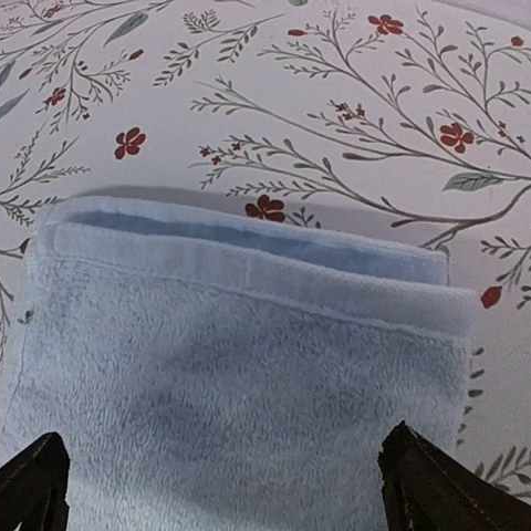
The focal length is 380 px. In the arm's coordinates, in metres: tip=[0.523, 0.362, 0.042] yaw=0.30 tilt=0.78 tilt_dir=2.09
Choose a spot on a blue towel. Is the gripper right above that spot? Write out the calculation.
Blue towel: at (222, 364)
Going straight down, the gripper lands at: (242, 441)
Error right in the picture ≈ -0.005 m
Error up in the picture ≈ 0.027 m
Picture right, in the arm's axes = (cos(yaw), sin(yaw)) = (cos(0.30), sin(0.30)) = (0.955, 0.296)
Picture up, in the arm's axes = (-sin(yaw), cos(yaw)) = (-0.296, 0.955)
Move = error right · picture right + error up · picture up = -0.005 · (0.955, 0.296) + 0.027 · (-0.296, 0.955) = (-0.013, 0.024) m
Target = tip + move = (0.523, 0.362) + (-0.013, 0.024) = (0.510, 0.386) m
Length of the move = √((-0.013)² + 0.024²) = 0.027 m
Lined up (within 0.02 m)? 0.027 ≥ 0.02, so no
